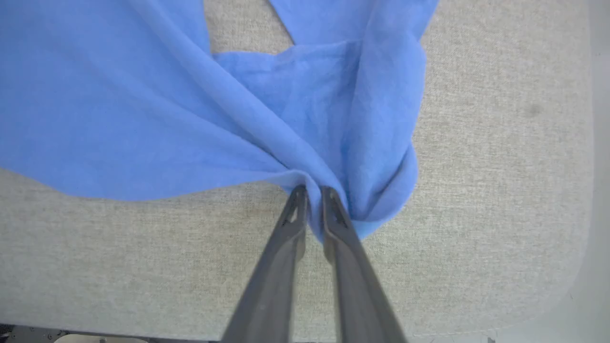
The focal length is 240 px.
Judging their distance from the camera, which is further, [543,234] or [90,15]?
[543,234]

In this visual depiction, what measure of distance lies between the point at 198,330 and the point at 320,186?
0.109m

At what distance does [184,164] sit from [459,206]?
0.157 meters

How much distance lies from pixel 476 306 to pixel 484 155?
3.88 inches

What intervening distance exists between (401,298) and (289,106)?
132mm

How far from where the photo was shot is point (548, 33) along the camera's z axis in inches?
5.69

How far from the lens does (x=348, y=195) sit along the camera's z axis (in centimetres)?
12.3

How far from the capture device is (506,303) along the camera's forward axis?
0.151 metres

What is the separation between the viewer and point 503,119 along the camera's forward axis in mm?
136

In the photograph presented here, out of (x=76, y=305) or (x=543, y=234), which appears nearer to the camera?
(x=76, y=305)

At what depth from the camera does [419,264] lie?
142 millimetres

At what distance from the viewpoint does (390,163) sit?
11.8 cm

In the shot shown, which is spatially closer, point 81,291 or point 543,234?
point 81,291

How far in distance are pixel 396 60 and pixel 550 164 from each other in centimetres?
12.5

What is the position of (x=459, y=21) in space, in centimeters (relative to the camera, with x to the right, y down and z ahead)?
(9.1, -8.8, 13.6)

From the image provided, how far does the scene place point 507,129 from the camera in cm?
13.7

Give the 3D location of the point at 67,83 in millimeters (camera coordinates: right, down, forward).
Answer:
(-122, -45, 114)

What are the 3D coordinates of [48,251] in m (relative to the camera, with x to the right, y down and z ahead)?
(-0.139, 0.044, 0.120)

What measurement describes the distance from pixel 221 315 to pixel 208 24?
0.159 m

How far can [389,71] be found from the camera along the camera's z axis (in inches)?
4.38

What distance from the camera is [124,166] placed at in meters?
0.119
